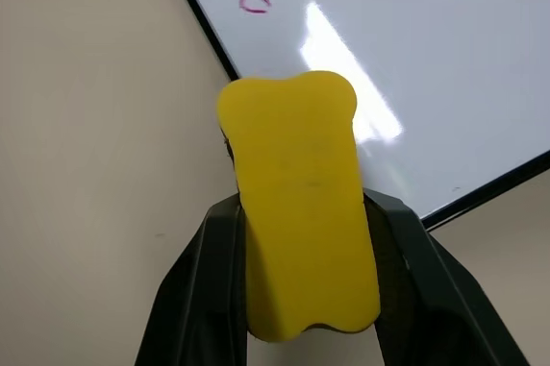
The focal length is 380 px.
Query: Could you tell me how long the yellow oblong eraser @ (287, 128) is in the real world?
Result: 5.8 centimeters.
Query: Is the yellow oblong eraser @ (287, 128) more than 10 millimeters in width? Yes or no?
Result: Yes.
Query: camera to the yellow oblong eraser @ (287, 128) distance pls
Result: 9.2 centimeters.
